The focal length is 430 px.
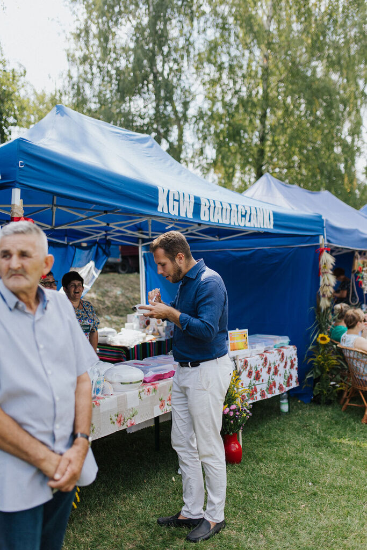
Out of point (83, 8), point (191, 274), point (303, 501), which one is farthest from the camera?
point (83, 8)

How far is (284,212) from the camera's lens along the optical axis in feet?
15.8

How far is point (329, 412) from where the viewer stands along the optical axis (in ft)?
16.2

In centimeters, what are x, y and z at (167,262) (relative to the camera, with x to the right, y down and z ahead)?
(-9, -7, 240)

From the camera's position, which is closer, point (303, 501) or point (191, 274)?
point (191, 274)

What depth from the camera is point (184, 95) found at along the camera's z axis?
12344 millimetres

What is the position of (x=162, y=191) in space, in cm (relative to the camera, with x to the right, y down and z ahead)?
(-16, -64, 331)

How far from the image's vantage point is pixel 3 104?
1227 centimetres

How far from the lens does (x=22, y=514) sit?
1220mm

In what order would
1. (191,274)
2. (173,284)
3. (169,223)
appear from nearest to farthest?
(191,274)
(169,223)
(173,284)

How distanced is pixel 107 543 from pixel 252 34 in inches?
490

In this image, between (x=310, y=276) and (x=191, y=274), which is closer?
(x=191, y=274)

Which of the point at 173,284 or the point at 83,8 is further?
the point at 83,8

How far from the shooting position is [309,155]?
39.9 ft

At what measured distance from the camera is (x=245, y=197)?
493cm

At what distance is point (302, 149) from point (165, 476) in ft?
35.5

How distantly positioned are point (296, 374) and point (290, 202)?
100 inches

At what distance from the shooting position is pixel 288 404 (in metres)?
5.03

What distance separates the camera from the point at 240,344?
412 cm

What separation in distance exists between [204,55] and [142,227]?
805cm

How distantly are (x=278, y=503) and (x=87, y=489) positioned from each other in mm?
1390

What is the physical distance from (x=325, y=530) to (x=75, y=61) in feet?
42.4

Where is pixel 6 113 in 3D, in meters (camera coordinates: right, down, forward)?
(-5.15, -4.70, 12.61)
